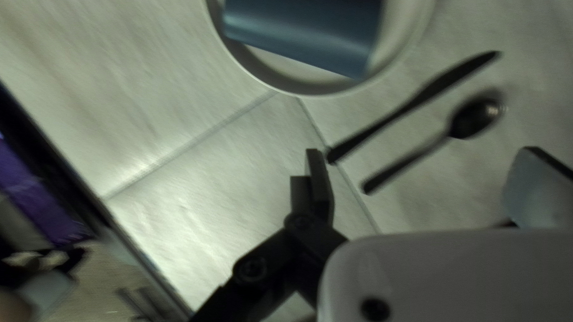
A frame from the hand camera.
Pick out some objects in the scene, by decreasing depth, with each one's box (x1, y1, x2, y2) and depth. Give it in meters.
1. purple cloth: [0, 138, 89, 247]; 0.452 m
2. black spoon: [326, 51, 500, 164]; 0.383 m
3. black spoon: [363, 99, 502, 195]; 0.377 m
4. white plate: [205, 0, 435, 96]; 0.362 m

